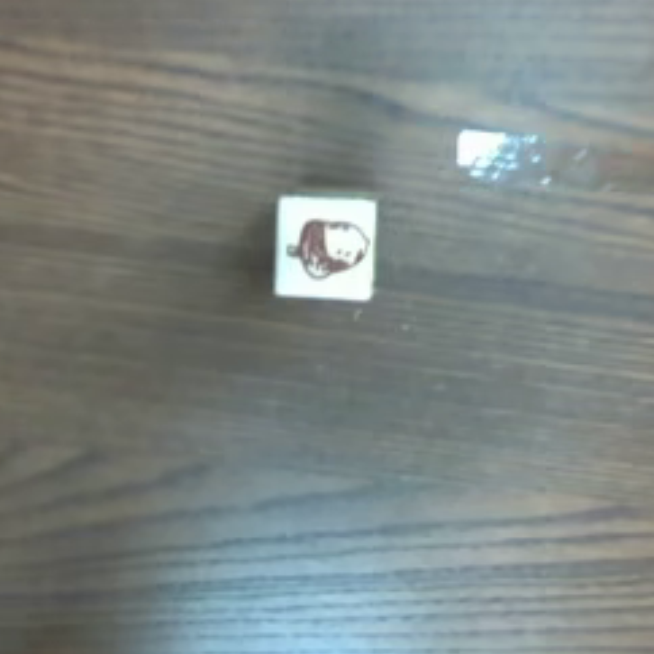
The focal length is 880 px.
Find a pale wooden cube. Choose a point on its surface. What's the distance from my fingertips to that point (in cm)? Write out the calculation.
Where the fingertips would meet: pixel (368, 645), depth ≈ 9.5 cm
Pale wooden cube: pixel (328, 222), depth ≈ 26.4 cm
Forward = object depth - fingertip depth = 26.4 - 9.5 = 16.9 cm
Right of the fingertips ≈ -1.4 cm
Down from the fingertips ≈ -6.7 cm
Distance = sqrt(forward^2 + right^2 + down^2) = sqrt(16.9^2 + (-1.4)^2 + (-6.7)^2) = 18.2 cm
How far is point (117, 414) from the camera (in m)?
0.367
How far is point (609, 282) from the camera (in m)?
0.360
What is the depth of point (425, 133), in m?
0.349
